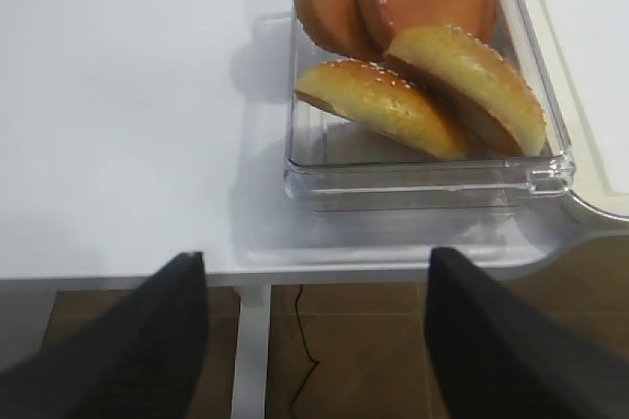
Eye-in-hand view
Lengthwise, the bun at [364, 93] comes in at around eight centimetres.
